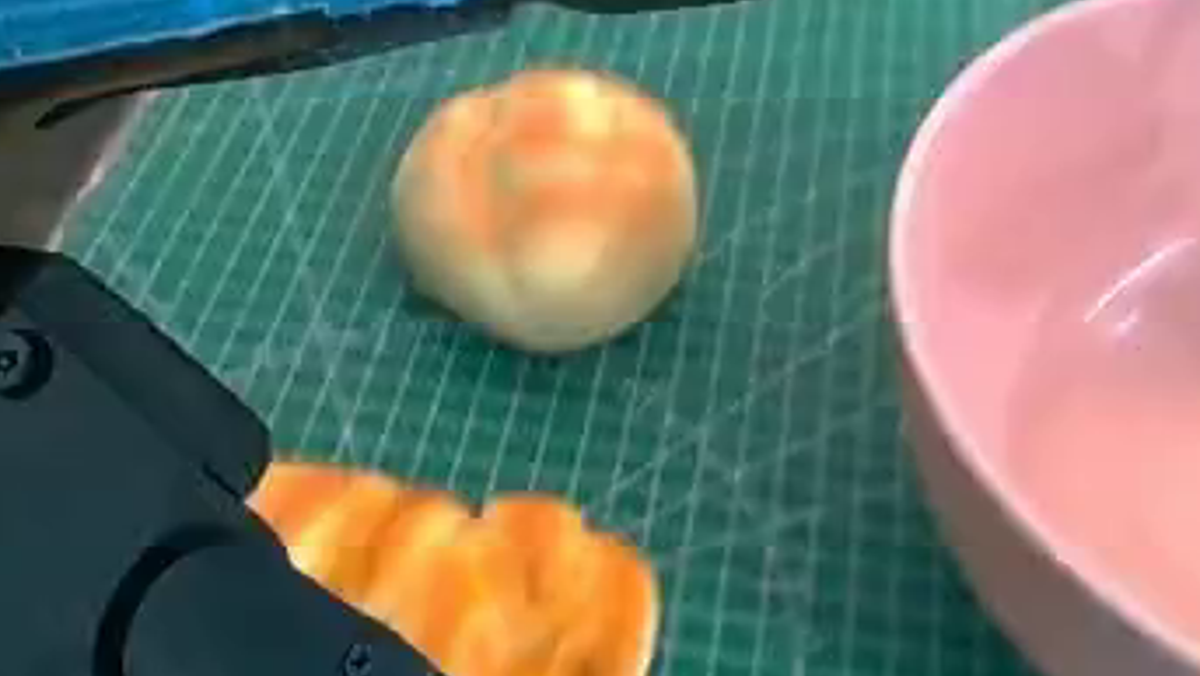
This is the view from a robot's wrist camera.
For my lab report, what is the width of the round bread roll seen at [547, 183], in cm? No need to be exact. 8 cm
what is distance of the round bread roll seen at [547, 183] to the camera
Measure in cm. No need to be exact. 34 cm
